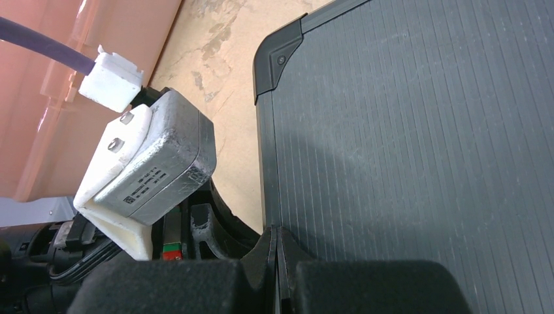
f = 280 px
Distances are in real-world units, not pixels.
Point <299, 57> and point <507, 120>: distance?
I get 4.0 in.
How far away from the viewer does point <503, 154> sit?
Point <503, 154> sits about 4.1 in away.
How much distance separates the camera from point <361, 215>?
Around 5.1 in.
